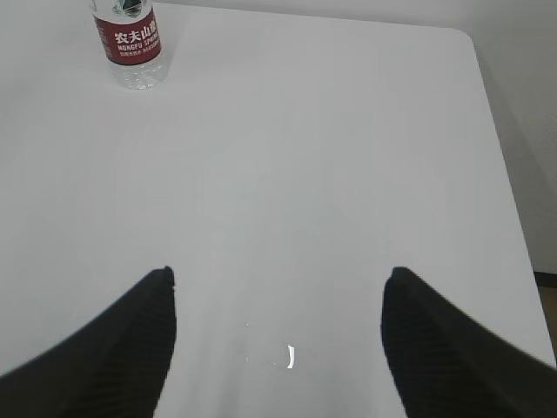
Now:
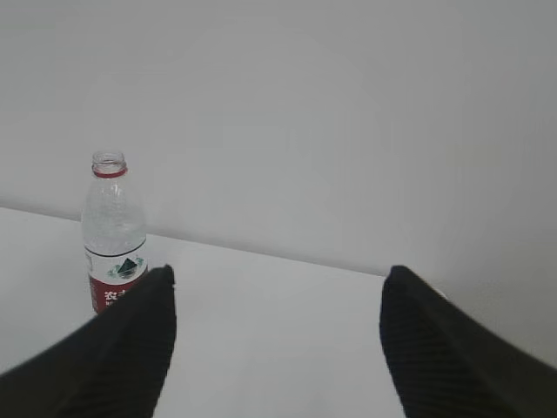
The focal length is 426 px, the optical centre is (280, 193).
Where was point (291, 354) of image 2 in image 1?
[308, 95]
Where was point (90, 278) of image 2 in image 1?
[96, 19]
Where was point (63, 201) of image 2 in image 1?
out of view
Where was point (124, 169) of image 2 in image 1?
out of view
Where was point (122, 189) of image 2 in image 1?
out of view
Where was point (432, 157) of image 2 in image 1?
out of view
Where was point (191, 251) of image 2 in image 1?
[197, 14]
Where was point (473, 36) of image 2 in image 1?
out of view
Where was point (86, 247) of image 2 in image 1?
out of view
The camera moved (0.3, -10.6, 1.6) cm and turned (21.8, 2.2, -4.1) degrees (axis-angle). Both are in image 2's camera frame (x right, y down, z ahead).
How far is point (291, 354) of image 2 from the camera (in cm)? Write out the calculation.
In image 1: (308, 95)
Lens distortion: small
With the camera's turn undone = (308, 95) rotated by (-21.8, -2.2, 4.1) degrees = (292, 261)
Parallax in y = 261 - 354 = -93 px
Pixels from centre = 261 - 193 = 68 px
Depth = (focal length × move down - pixels from centre × move ahead) / parallax = (426 × (-10.6) - 68 × 1.6) / (-93) = (-4515.6 - 108.8) / (-93) = -4624.4 / (-93) = 49.7 cm
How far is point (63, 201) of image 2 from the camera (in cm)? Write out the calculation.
In image 1: out of view, so can't triangulate
Depth by eye ≈ 68.5 cm
